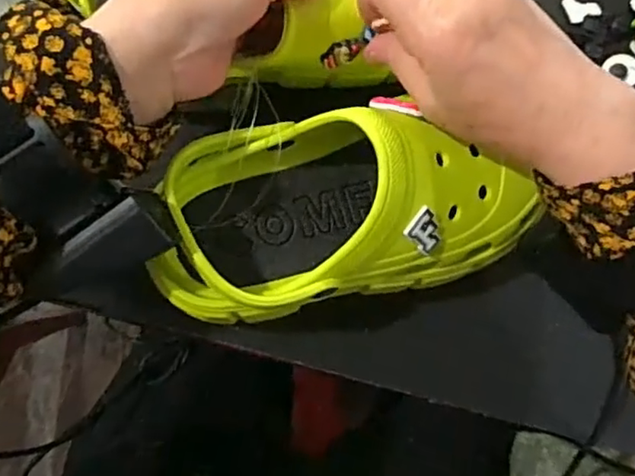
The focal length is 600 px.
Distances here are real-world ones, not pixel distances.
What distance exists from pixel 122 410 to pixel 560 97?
46.8 centimetres

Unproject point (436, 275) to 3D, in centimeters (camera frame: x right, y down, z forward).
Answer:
(7.0, 2.2, 35.4)

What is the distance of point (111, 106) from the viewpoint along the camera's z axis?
0.254 metres

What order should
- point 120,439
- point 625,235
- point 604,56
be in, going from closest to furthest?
point 625,235 → point 604,56 → point 120,439

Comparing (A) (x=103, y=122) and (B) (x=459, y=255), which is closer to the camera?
(A) (x=103, y=122)

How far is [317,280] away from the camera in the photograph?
317 mm

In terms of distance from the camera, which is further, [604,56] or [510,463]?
[510,463]

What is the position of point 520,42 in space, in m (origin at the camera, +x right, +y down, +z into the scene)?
(0.091, -0.088, 0.271)

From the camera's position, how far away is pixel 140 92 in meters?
0.267

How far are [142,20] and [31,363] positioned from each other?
1078 millimetres

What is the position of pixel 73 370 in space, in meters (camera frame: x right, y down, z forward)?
(-0.475, 0.258, 1.174)

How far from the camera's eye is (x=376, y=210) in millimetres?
295

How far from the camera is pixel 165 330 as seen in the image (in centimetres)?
58.4

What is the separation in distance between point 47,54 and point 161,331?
0.382 m

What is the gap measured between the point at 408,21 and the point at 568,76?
0.252 feet

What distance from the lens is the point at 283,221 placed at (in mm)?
349

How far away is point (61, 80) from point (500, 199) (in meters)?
0.233

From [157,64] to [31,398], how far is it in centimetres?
107.2

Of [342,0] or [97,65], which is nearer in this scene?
[97,65]

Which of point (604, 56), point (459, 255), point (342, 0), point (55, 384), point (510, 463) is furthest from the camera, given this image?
point (55, 384)

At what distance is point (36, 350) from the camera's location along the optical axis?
3.798 feet

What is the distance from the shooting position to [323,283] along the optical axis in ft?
1.044

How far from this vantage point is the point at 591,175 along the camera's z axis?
0.905 feet
